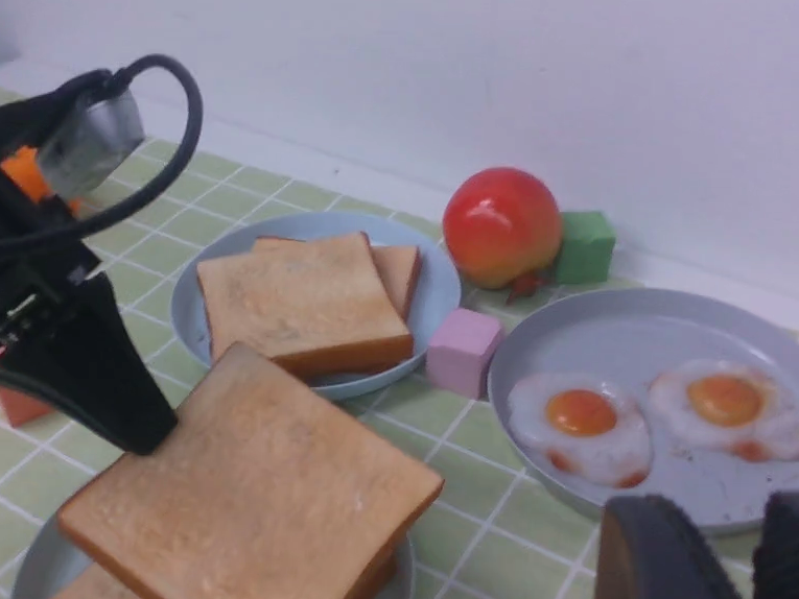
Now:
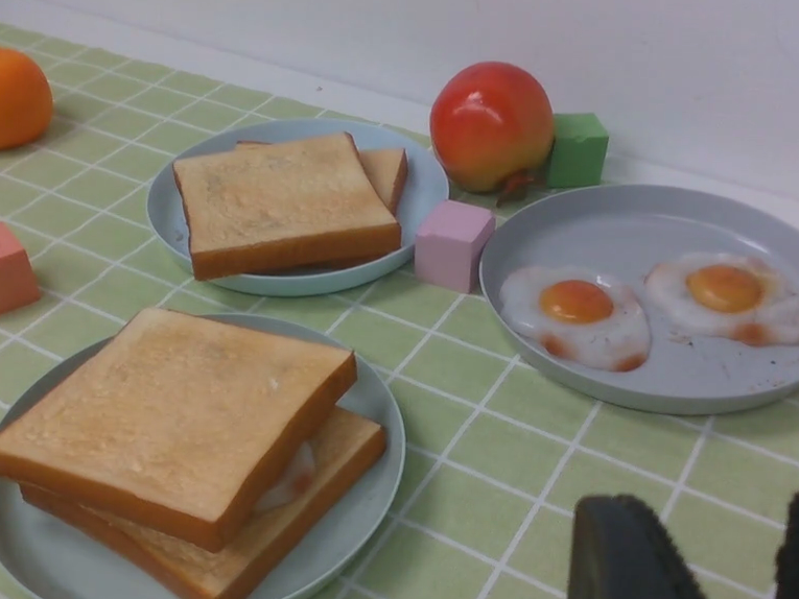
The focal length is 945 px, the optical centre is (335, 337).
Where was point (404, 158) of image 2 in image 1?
[417, 256]
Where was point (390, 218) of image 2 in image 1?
[402, 329]
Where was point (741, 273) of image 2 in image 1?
[741, 385]
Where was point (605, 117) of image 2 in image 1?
[612, 214]
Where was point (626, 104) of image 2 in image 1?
[632, 201]
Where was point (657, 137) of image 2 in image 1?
[663, 232]
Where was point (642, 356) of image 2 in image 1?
[644, 472]
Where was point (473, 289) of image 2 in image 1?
[481, 397]
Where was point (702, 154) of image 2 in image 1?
[706, 251]
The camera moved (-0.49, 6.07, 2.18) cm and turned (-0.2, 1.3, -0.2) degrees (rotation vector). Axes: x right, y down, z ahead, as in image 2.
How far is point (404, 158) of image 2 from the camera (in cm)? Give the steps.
In image 1: (417, 256)
Lens distortion: small
Without the rotation = (417, 256) rotated by (0.2, -1.3, 0.2) degrees = (396, 253)
Parallax in y = 253 - 158 = 95 px
Pixels from centre = 253 - 337 = -84 px
Depth = (focal length * move down - pixels from centre * move ahead) / parallax = (945 * 6.07 - (-84) * 2.18) / 95 = (5736.15 - (-183.12)) / 95 = 5919.27 / 95 = 62.3 cm
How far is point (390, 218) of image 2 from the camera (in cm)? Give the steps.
In image 1: (402, 329)
Lens distortion: small
Without the rotation = (402, 329) rotated by (0.2, -1.3, 0.2) degrees = (381, 326)
Parallax in y = 326 - 218 = 108 px
Pixels from centre = 326 - 337 = -11 px
Depth = (focal length * move down - pixels from centre * move ahead) / parallax = (945 * 6.07 - (-11) * 2.18) / 108 = (5736.15 - (-23.98)) / 108 = 5760.13 / 108 = 53.3 cm
